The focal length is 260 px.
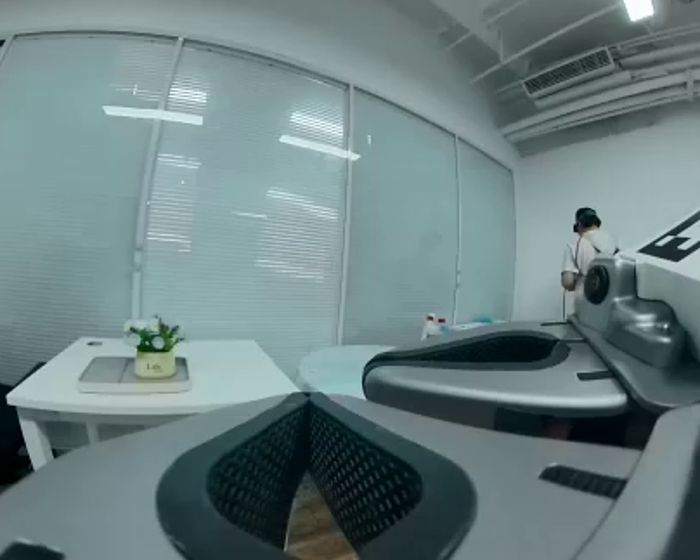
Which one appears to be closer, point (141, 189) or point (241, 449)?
point (241, 449)

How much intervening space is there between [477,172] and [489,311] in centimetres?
129.2

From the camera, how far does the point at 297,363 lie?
4.708 feet

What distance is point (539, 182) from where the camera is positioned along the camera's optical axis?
8.259 feet

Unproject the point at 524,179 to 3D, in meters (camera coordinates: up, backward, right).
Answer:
(1.091, -2.655, 2.004)

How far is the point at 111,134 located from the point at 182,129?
360 mm

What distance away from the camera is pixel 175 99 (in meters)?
0.969

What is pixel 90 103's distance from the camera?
0.726 m

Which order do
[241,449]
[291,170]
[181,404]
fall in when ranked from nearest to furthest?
1. [241,449]
2. [181,404]
3. [291,170]

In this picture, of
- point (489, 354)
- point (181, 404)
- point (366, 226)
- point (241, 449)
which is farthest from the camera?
point (366, 226)

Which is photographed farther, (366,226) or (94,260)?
(366,226)

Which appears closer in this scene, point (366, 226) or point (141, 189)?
point (141, 189)

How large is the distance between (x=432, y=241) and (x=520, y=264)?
1441 mm

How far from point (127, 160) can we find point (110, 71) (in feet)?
1.778

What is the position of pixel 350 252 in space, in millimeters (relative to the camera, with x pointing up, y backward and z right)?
(165, -1561, 7)

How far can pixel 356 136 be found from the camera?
1.539 m

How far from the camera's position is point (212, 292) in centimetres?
117.1

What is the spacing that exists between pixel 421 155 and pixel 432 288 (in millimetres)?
1003

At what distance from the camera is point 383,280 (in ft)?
5.604

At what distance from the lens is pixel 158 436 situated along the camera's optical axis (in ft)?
0.219

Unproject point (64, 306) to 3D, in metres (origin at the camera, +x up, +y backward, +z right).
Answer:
(-0.146, -0.772, -1.282)

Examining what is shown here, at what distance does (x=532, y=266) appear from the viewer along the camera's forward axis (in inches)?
100.96

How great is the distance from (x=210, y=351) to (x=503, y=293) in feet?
8.753
